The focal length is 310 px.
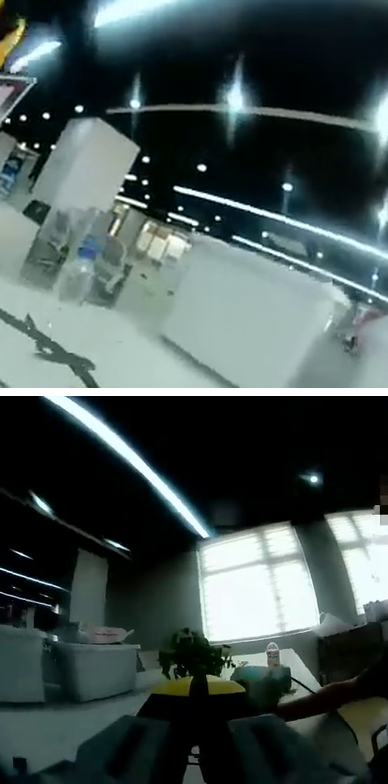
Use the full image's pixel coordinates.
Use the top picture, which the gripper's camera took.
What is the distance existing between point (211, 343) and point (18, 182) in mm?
5163

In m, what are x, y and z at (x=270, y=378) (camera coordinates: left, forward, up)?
(-0.176, 0.538, -0.356)

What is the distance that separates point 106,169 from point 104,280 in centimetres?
233.1

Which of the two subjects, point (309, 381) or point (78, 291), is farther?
point (309, 381)

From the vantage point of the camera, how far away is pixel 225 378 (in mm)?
618

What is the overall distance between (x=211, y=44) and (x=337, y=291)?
2.805 m

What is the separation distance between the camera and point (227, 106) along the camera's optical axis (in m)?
3.334

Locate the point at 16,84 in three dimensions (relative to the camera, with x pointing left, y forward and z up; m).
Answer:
(0.406, 0.636, 0.289)

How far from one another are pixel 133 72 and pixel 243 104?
4.908 ft

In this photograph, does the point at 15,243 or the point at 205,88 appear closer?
the point at 15,243

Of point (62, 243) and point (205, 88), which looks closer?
point (205, 88)

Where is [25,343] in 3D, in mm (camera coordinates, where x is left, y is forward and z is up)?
(211, 321, -191)

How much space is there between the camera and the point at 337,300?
0.541m

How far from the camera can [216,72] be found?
3.154 m

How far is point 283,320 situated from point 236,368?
14.5 cm

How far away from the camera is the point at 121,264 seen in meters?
3.175

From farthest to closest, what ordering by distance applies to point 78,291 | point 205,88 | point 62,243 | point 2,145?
point 2,145
point 62,243
point 205,88
point 78,291

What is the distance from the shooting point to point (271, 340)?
1.870ft

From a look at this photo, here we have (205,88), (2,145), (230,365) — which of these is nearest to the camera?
(230,365)

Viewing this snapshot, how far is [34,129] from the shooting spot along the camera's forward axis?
4.974 m

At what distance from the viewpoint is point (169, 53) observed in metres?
3.185

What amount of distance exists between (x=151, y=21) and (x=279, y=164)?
244.0 cm

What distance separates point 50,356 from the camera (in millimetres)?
326
